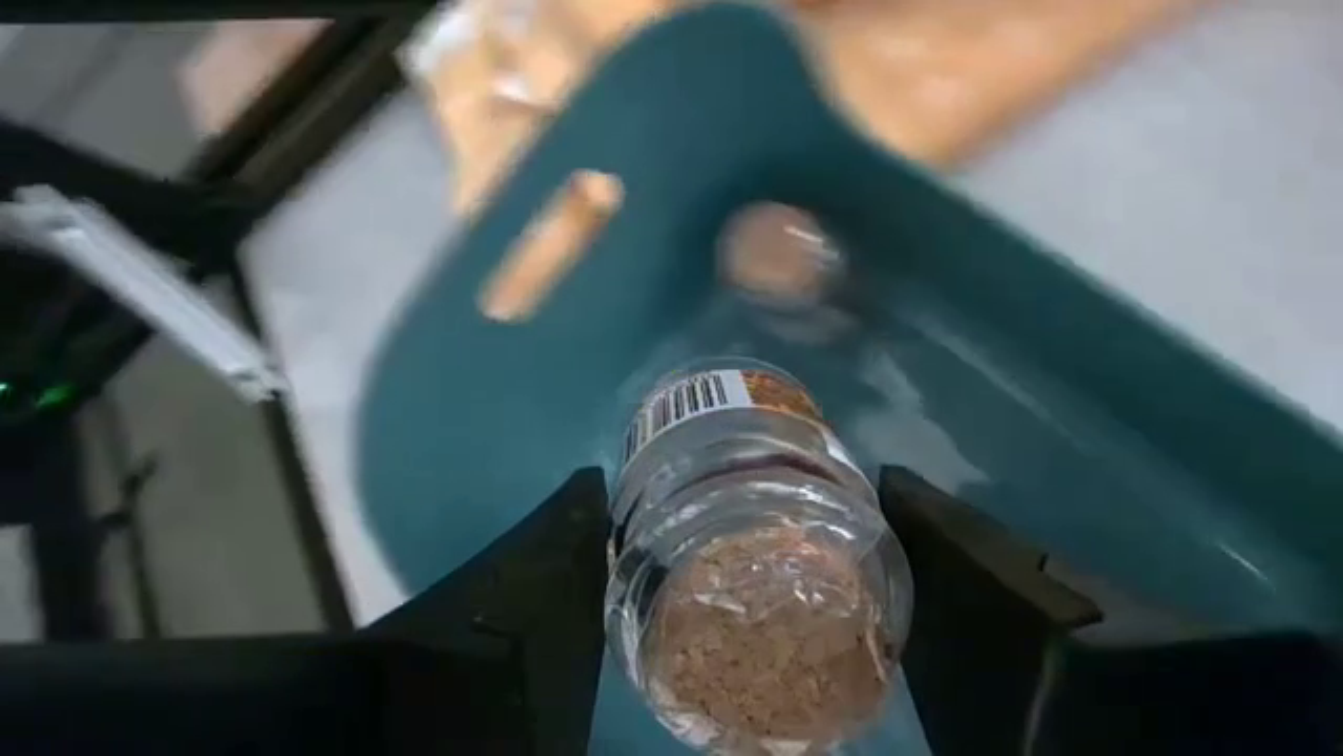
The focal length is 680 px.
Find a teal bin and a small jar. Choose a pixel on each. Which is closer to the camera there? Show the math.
Teal bin: at (1010, 385), depth ≈ 24.8 cm
Small jar: at (762, 589), depth ≈ 7.4 cm
Depths: 7.4 < 24.8
Answer: small jar
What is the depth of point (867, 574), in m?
0.076
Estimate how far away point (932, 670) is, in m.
0.081
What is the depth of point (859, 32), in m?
0.281
